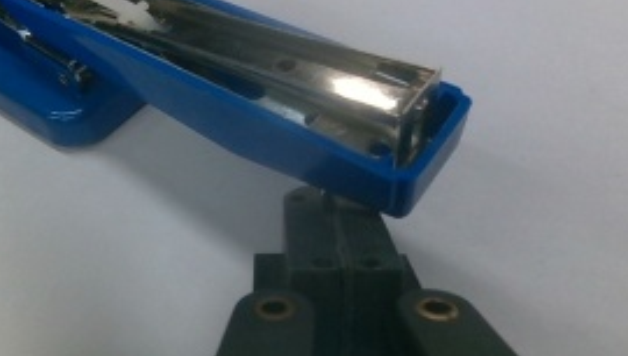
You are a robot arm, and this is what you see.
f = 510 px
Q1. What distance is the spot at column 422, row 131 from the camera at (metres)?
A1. 0.091 m.

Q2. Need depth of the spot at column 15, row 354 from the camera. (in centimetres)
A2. 10.0 cm.

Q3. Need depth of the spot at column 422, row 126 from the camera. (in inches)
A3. 3.6 in.

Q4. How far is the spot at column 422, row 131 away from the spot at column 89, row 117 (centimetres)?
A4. 8.5 cm.

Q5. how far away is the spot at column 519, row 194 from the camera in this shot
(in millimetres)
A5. 133 mm.

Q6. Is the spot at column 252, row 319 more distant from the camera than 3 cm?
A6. Yes.

